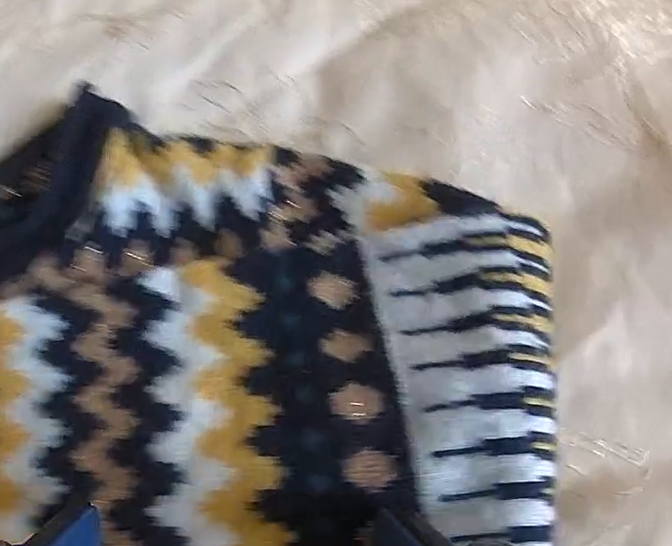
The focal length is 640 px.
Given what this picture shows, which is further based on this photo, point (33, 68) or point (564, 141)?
point (33, 68)

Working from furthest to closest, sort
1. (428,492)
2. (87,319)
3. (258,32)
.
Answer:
(258,32) → (87,319) → (428,492)

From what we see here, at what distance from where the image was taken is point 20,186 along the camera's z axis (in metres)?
0.21

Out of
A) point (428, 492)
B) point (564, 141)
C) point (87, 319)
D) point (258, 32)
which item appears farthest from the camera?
point (258, 32)

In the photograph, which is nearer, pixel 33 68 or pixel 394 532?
pixel 394 532

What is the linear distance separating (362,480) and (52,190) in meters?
0.14

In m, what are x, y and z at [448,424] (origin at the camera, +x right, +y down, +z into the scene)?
(0.029, 0.037, 0.157)

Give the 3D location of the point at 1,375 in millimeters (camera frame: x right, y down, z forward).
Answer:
(-100, 29, 172)

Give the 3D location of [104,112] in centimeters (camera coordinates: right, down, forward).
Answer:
(-8.0, -5.9, 21.3)

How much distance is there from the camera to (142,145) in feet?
0.69

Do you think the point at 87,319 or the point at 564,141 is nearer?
the point at 87,319

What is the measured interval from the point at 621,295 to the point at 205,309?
0.12 metres

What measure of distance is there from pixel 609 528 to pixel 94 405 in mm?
145

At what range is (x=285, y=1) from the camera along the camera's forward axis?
26.2 cm

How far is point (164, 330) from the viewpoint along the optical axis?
17.8 cm

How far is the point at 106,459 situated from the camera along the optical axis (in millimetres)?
157

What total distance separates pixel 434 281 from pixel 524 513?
0.223 ft

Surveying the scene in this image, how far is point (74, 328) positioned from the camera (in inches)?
7.05

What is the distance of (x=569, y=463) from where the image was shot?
0.16 m

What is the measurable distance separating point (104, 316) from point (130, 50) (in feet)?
0.43

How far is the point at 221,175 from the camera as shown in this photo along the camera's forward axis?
0.21 m

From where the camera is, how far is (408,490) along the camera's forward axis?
149mm

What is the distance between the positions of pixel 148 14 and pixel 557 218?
19.6 cm
